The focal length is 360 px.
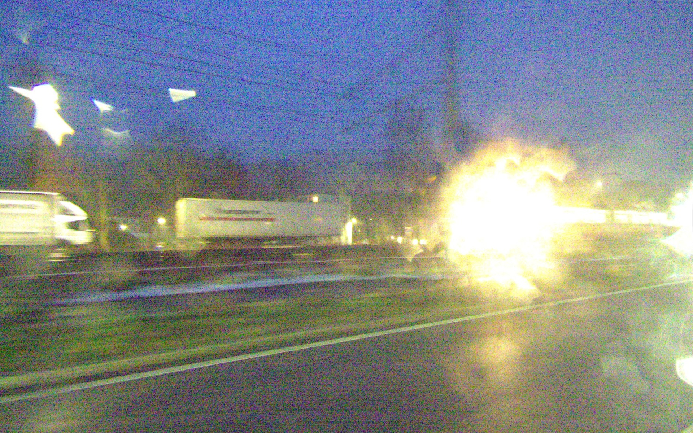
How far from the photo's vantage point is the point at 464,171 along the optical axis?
1185 cm

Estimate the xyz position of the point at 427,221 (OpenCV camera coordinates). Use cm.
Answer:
(909, 24, 4135)

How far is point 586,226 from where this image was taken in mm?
26945

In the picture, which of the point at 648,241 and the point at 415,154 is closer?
the point at 648,241

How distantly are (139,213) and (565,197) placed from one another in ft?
122

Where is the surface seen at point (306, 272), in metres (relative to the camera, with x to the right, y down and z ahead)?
(-1.06, 1.29, 8.84)

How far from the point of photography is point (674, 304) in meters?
6.68

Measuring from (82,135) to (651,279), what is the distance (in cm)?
1287

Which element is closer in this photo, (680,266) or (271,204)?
(680,266)

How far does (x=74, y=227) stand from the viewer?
23.0 m

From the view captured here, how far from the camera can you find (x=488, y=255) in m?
12.8

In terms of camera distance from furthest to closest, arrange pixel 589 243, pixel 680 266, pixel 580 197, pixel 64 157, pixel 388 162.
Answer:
pixel 388 162, pixel 580 197, pixel 589 243, pixel 680 266, pixel 64 157

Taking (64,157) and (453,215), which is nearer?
(64,157)

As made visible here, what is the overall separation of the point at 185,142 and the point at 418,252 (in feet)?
91.8

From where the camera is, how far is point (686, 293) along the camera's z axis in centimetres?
784

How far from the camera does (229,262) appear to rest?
29.7 ft

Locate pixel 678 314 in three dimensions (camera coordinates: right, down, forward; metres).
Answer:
(5.50, 1.53, 5.93)

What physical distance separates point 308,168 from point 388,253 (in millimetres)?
33761

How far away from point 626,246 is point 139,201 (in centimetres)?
3734

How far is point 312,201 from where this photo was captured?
31633mm

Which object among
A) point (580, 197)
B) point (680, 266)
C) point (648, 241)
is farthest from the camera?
point (580, 197)

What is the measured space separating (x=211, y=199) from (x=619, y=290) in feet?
84.1

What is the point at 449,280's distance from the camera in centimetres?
798
